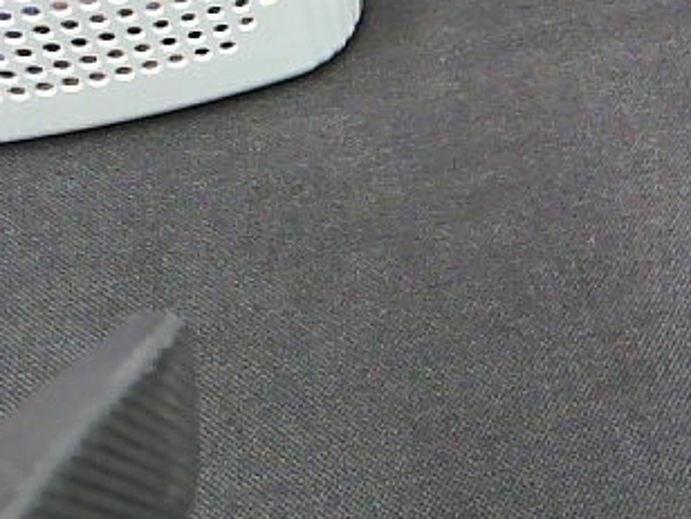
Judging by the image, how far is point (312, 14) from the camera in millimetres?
448

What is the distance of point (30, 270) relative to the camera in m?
0.45

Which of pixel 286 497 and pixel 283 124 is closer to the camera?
pixel 286 497

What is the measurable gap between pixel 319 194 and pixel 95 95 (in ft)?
0.33

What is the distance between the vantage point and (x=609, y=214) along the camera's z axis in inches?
16.51

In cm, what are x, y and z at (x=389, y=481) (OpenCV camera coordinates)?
(1.5, 7.2, 38.1)

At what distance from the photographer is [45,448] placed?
0.309ft

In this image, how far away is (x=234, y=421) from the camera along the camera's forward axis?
1.321ft

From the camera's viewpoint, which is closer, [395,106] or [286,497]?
[286,497]

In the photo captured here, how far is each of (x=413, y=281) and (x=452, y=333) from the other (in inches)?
1.04

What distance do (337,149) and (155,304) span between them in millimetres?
93

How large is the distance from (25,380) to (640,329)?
0.22 meters

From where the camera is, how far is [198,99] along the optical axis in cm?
47.2

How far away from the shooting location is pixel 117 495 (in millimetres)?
104

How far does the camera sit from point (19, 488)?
0.290ft

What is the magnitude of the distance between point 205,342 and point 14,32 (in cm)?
13.6

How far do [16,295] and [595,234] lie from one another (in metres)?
0.22

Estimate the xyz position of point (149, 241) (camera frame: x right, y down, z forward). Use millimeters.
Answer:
(-76, -8, 449)

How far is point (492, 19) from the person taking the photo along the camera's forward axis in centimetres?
48.3

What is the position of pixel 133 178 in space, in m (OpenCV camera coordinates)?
(-0.086, -0.034, 0.466)
